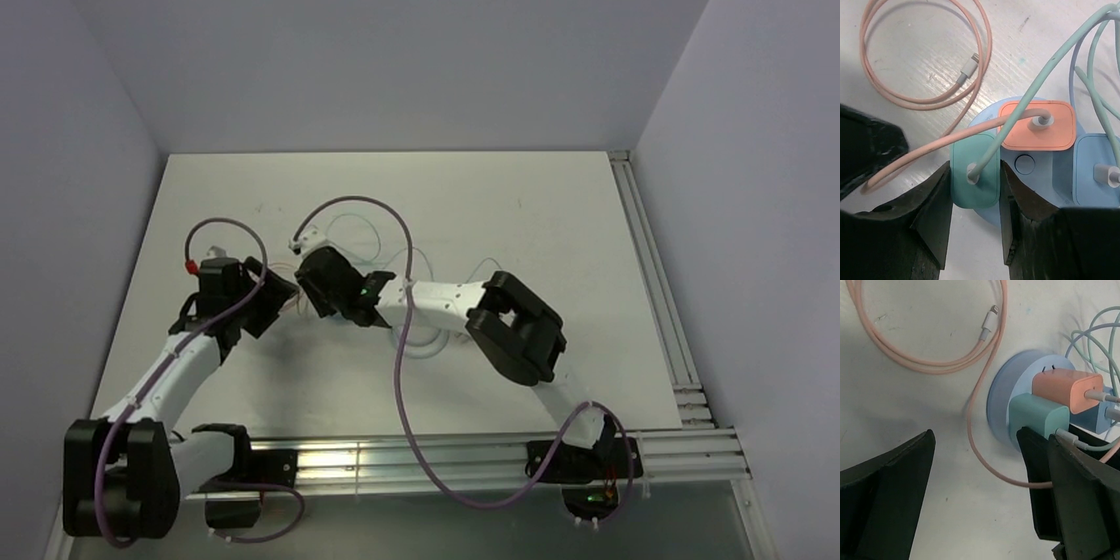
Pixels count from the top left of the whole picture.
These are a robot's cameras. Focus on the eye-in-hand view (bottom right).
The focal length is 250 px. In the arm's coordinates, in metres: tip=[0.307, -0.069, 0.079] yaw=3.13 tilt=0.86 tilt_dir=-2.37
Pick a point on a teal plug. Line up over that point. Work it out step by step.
Teal plug: at (1036, 416)
Spot straight below the gripper: (938, 409)
Error right in the picture ≈ 0.049 m
Error up in the picture ≈ 0.001 m
Picture right, in the arm's axes = (cos(yaw), sin(yaw)) = (cos(3.13), sin(3.13)) = (-1.000, 0.012)
Picture up, in the arm's axes = (-sin(yaw), cos(yaw)) = (-0.012, -1.000)
Move = error right · picture right + error up · picture up = 0.049 · (-1.000, 0.012) + 0.001 · (-0.012, -1.000) = (-0.049, 0.000) m
Goal = tip + move = (0.307, -0.069) + (-0.049, 0.000) = (0.258, -0.069) m
Length of the move = √((-0.049)² + 0.000²) = 0.049 m
Already lined up (within 0.02 m)? 0.049 ≥ 0.02, so no
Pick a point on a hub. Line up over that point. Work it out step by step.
Hub: at (1004, 384)
Spot straight below the gripper: (938, 409)
Error right in the picture ≈ 0.055 m
Error up in the picture ≈ 0.016 m
Picture right, in the arm's axes = (cos(yaw), sin(yaw)) = (cos(3.13), sin(3.13)) = (-1.000, 0.012)
Picture up, in the arm's axes = (-sin(yaw), cos(yaw)) = (-0.012, -1.000)
Move = error right · picture right + error up · picture up = 0.055 · (-1.000, 0.012) + 0.016 · (-0.012, -1.000) = (-0.055, -0.015) m
Goal = tip + move = (0.307, -0.069) + (-0.055, -0.015) = (0.252, -0.084) m
Length of the move = √((-0.055)² + (-0.015)²) = 0.057 m
Already lined up (within 0.02 m)? 0.057 ≥ 0.02, so no
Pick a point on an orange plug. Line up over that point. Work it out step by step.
Orange plug: at (1065, 391)
Spot straight below the gripper: (938, 409)
Error right in the picture ≈ 0.073 m
Error up in the picture ≈ 0.018 m
Picture right, in the arm's axes = (cos(yaw), sin(yaw)) = (cos(3.13), sin(3.13)) = (-1.000, 0.012)
Picture up, in the arm's axes = (-sin(yaw), cos(yaw)) = (-0.012, -1.000)
Move = error right · picture right + error up · picture up = 0.073 · (-1.000, 0.012) + 0.018 · (-0.012, -1.000) = (-0.073, -0.017) m
Goal = tip + move = (0.307, -0.069) + (-0.073, -0.017) = (0.234, -0.086) m
Length of the move = √((-0.073)² + (-0.017)²) = 0.075 m
Already lined up (within 0.02 m)? 0.075 ≥ 0.02, so no
